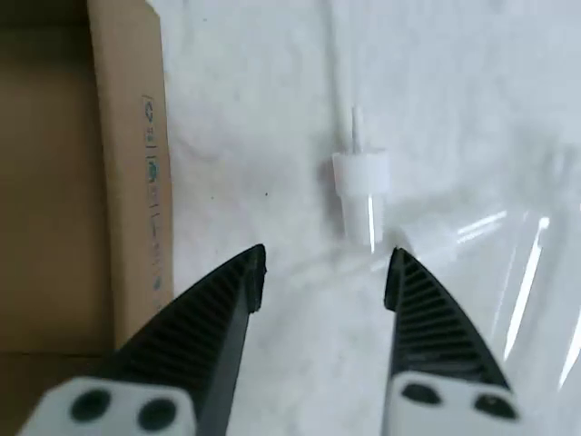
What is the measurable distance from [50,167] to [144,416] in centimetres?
15.0

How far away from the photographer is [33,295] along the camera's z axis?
189mm

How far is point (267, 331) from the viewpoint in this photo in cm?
19.2

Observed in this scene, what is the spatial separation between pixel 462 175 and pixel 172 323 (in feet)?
0.450

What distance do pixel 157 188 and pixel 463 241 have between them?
0.438 ft

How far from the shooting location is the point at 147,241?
6.05 inches

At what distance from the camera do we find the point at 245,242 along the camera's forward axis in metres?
0.187

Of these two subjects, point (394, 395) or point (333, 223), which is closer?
point (394, 395)

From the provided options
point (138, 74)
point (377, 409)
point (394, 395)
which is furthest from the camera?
point (377, 409)

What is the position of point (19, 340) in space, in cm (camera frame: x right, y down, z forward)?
(-13.1, 5.7, 19.2)

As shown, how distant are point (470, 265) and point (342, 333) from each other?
66 mm

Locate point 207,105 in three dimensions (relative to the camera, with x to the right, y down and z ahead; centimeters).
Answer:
(-4.0, -4.9, 18.0)

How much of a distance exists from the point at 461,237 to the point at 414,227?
0.84 inches

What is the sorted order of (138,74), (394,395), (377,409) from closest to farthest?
(394,395)
(138,74)
(377,409)

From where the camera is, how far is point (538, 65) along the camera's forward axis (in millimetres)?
172

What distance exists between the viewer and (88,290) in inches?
7.42

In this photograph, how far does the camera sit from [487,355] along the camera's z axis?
0.088 meters

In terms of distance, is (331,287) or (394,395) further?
(331,287)

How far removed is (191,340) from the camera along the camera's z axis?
94 mm

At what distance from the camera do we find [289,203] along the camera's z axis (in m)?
0.184

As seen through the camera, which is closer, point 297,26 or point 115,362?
point 115,362

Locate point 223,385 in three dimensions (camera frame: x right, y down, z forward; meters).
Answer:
(-0.017, 0.038, 0.094)

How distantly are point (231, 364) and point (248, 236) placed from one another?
3.50 inches
